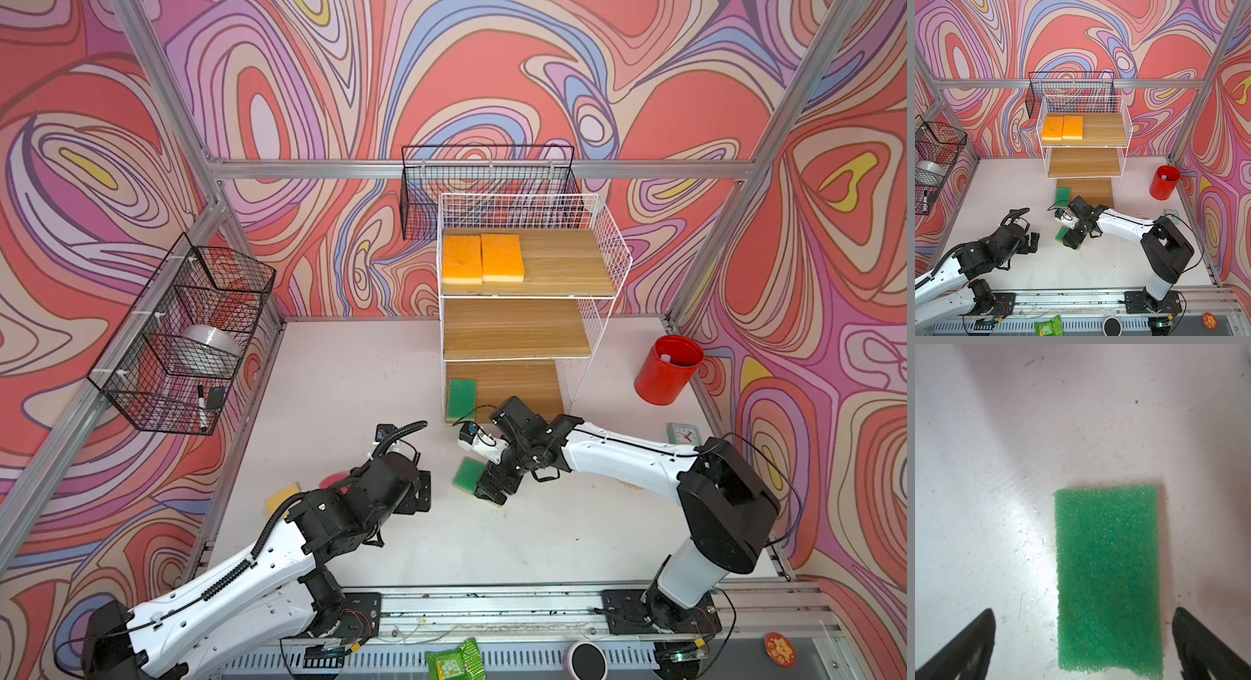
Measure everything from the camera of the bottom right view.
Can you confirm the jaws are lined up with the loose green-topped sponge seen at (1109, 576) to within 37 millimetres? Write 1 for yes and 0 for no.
1
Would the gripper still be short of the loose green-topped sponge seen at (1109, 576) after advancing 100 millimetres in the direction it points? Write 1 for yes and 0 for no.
0
